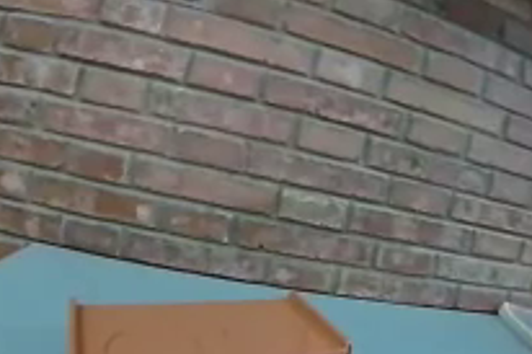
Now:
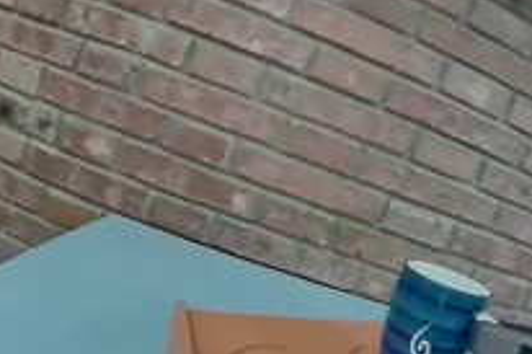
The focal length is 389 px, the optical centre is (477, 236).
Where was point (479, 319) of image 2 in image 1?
moved
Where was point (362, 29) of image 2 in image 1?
[233, 31]
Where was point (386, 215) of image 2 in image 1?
[280, 204]
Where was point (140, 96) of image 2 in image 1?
[42, 129]
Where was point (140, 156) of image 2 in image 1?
[50, 184]
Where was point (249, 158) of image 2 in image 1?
[145, 170]
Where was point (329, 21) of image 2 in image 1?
[201, 29]
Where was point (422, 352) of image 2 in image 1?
moved
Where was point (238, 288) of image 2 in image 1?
[149, 291]
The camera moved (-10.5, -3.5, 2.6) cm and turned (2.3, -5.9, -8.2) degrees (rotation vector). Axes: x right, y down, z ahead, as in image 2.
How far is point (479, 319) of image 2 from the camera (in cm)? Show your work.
In image 1: it moved, so can't triangulate
Depth ≈ 29.2 cm
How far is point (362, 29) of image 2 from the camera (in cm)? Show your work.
In image 1: (233, 31)
Lens distortion: too large to triangulate
Depth ≈ 52.5 cm
